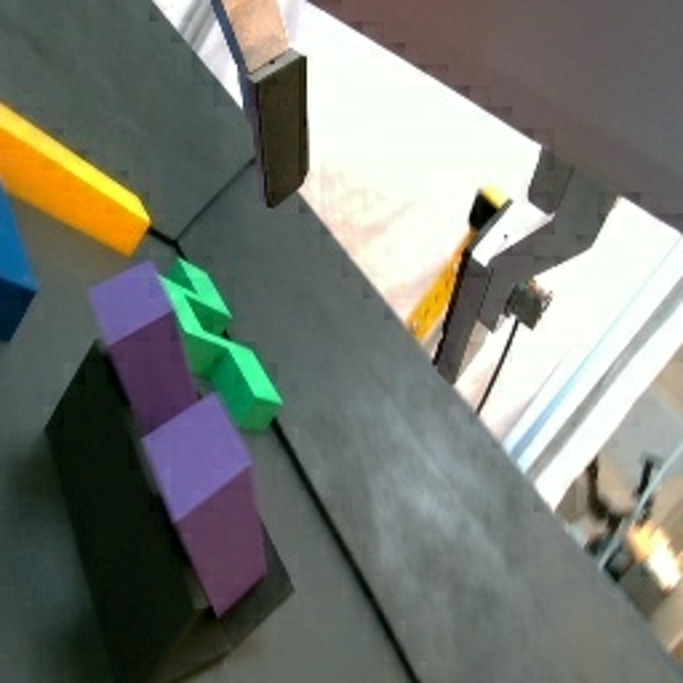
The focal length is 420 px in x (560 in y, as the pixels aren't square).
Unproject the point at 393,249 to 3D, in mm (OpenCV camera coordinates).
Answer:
(90, -107, 628)

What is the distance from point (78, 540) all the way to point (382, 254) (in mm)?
509

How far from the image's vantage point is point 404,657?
34.2 cm

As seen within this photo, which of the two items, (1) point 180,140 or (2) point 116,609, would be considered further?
(1) point 180,140

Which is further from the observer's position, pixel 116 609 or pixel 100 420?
pixel 100 420

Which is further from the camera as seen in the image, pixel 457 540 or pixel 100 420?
pixel 457 540

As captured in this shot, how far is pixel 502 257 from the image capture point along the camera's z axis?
0.098 m

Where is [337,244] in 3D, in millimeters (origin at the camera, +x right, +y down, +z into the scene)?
(6, -106, 587)

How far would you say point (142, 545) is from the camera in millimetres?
174

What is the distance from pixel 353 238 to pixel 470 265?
561 millimetres

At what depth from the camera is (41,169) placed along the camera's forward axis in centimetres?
34.0

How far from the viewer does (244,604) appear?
22.3 cm

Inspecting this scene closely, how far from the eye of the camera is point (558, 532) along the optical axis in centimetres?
41.2

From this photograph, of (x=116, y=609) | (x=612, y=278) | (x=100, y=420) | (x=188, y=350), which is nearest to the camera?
(x=116, y=609)

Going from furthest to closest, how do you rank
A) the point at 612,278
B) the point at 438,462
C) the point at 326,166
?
the point at 326,166
the point at 612,278
the point at 438,462

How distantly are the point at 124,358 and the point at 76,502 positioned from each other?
2.47 inches

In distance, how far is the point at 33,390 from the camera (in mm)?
230

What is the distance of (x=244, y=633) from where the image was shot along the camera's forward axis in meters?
0.217

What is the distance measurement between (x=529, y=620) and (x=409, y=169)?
47.4cm

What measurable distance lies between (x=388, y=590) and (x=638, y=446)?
9.179ft

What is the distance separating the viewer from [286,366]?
470 millimetres

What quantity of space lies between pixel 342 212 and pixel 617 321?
392mm

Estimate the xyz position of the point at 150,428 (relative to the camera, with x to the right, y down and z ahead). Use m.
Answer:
(-0.096, 0.033, 0.218)
